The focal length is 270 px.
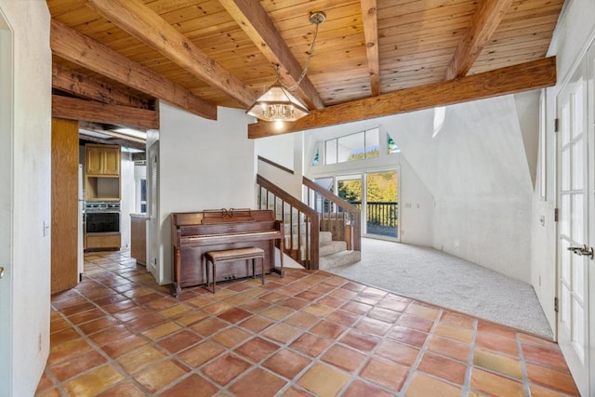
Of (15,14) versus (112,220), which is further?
(112,220)

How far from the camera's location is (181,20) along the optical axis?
2.33 metres

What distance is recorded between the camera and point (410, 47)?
2656 mm

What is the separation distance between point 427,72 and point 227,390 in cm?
361

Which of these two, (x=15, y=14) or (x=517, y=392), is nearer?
(x=15, y=14)

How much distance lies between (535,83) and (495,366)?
2.38m

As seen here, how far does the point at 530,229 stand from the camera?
3672mm

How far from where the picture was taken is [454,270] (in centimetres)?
440

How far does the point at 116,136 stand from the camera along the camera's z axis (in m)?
5.37

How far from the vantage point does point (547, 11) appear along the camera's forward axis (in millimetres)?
2111

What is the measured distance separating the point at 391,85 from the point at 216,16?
89.1 inches

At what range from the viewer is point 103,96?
11.2 feet

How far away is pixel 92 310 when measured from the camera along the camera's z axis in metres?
2.89

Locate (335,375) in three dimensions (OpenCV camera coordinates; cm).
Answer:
(26, 122, 188)

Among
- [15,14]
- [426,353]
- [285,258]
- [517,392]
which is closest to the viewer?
[15,14]

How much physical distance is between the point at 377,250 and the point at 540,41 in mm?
4355

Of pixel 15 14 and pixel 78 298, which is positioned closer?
pixel 15 14

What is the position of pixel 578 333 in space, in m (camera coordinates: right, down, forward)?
(1.89, 0.90, 1.83)

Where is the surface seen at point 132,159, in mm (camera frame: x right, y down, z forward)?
(-4133, -978, 6820)

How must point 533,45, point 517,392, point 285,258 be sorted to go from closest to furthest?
point 517,392 → point 533,45 → point 285,258

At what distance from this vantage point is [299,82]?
3.01 metres

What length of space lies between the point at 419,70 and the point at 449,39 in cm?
58

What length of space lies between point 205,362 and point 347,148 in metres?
7.36
